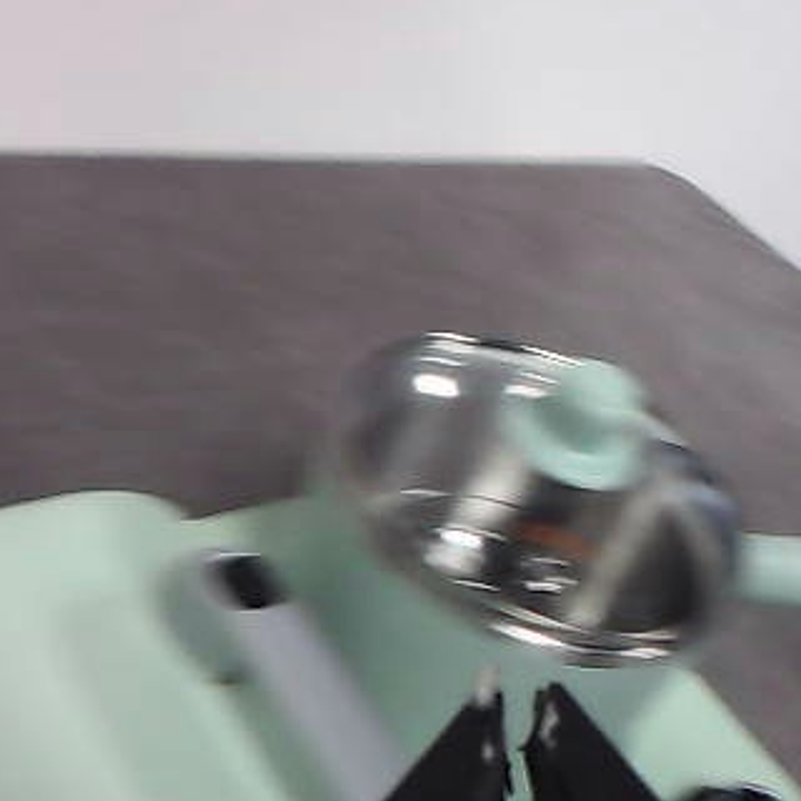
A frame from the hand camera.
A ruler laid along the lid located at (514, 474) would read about 5.9 in.
